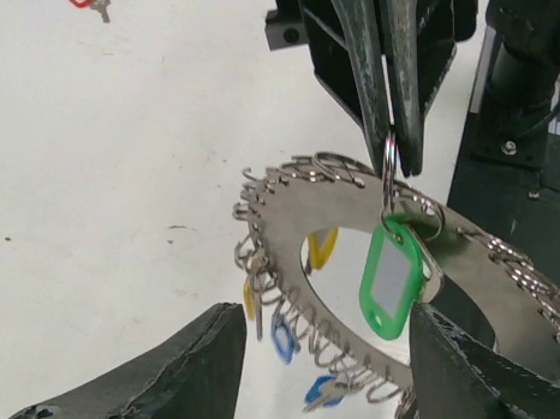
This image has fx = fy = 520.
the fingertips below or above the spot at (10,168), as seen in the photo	below
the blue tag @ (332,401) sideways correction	right: 0.3cm
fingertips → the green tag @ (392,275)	2.9cm
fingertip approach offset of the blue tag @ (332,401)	8.6cm
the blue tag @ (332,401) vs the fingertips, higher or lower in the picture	lower
